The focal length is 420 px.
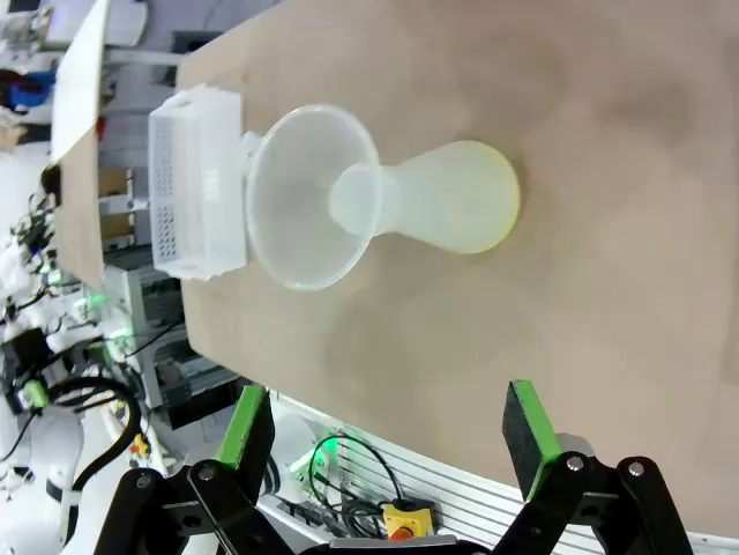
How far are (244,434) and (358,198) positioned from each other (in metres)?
0.183

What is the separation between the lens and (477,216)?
0.315 metres

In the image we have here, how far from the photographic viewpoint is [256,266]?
0.618m

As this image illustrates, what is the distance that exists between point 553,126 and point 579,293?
0.146 m

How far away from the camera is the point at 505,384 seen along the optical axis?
1.304 ft

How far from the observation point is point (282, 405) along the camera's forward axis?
0.856m

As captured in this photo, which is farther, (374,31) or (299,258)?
(374,31)

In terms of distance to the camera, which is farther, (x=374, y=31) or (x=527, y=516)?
(x=374, y=31)

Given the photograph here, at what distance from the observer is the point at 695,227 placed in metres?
0.262

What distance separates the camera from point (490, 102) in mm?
354

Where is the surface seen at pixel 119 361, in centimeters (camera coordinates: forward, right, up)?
(155.2, -108.1, -32.7)

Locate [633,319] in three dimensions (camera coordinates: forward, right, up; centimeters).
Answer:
(30.9, 22.2, -3.0)

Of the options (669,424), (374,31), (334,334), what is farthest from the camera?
(334,334)

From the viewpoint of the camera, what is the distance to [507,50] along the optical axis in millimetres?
331

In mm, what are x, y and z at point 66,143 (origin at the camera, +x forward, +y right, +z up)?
(1450, -1370, 629)

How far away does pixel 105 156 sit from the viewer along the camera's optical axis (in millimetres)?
3010

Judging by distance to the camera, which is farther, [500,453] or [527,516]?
[500,453]

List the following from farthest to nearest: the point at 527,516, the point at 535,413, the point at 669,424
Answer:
the point at 669,424, the point at 535,413, the point at 527,516

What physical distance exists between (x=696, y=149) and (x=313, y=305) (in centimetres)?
47.1

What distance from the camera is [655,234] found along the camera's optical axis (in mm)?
286

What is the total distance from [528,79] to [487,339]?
25.0 centimetres

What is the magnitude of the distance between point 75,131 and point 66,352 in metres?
1.446

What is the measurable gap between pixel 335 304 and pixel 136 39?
3.165 meters
